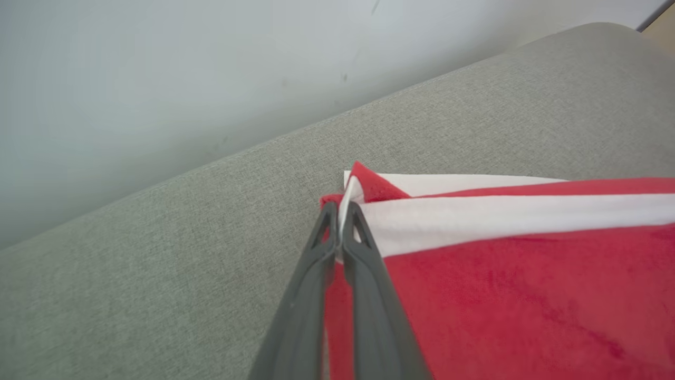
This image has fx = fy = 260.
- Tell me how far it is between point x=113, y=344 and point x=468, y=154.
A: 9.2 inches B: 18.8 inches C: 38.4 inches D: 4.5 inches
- A
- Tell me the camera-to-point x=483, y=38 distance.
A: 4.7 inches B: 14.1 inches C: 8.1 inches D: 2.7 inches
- B
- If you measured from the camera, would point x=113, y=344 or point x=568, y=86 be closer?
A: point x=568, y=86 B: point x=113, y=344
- B
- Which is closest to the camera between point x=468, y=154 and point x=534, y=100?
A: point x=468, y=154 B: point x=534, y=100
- A
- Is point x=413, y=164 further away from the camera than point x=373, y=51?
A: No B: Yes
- A
